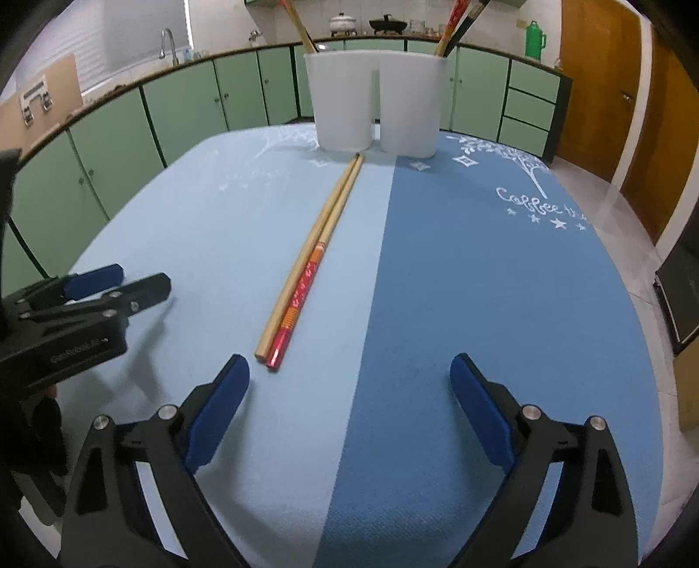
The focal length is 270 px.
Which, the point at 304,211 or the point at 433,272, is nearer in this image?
the point at 433,272

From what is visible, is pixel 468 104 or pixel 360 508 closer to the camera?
pixel 360 508

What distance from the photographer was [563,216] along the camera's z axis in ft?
0.665

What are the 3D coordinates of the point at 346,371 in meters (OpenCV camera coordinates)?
(-0.002, 0.041, 0.124)

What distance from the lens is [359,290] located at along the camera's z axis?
0.155m

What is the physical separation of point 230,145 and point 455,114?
6.061 ft

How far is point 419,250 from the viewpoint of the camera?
174 millimetres

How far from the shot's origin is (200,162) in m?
0.313

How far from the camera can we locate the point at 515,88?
3.854 feet

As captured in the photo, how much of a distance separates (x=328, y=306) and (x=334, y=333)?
0.70 inches

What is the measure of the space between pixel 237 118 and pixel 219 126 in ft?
0.565

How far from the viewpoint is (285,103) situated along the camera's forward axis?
1.787 m

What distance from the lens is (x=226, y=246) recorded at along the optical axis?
186 mm

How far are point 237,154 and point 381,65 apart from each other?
8.65 inches

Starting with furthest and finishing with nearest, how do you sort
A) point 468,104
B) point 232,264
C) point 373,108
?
point 468,104 > point 373,108 > point 232,264

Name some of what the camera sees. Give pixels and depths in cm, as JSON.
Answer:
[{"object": "darker blue mat", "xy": [481, 284], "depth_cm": 15.3}, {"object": "red patterned chopstick", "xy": [302, 297], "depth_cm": 14.8}, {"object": "white two-cup holder", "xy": [409, 103], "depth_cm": 22.4}, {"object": "plain wooden chopstick", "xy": [306, 258], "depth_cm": 16.7}]

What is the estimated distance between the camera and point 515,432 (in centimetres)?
6.0

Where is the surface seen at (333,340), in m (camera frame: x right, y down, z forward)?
(-0.009, 0.028, 0.135)
